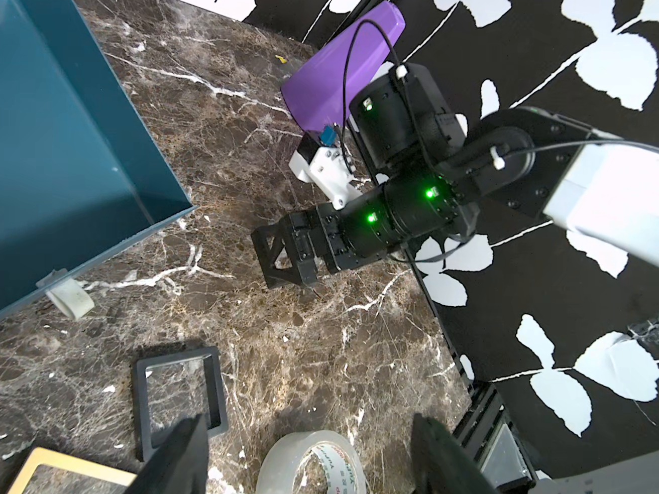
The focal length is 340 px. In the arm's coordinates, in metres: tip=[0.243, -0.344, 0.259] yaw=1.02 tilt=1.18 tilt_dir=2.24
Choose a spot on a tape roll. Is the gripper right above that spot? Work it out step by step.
Tape roll: at (273, 492)
Where the gripper would land: (110, 461)
Offset right in the image ≈ 0.128 m
Offset up in the image ≈ -0.019 m
Image right, in the arm's axes = (cos(yaw), sin(yaw)) = (cos(1.02), sin(1.02)) = (0.523, 0.852)
Image up, in the arm's axes = (-sin(yaw), cos(yaw)) = (-0.852, 0.523)
Move = offset right · image right + offset up · image up = 0.128 · (0.523, 0.852) + (-0.019) · (-0.852, 0.523) = (0.083, 0.099) m
New position = tip + move = (0.243, -0.344) + (0.083, 0.099) = (0.326, -0.245) m
Length of the move = √(0.083² + 0.099²) = 0.129 m
Lined up (within 0.02 m)? 0.129 ≥ 0.02, so no
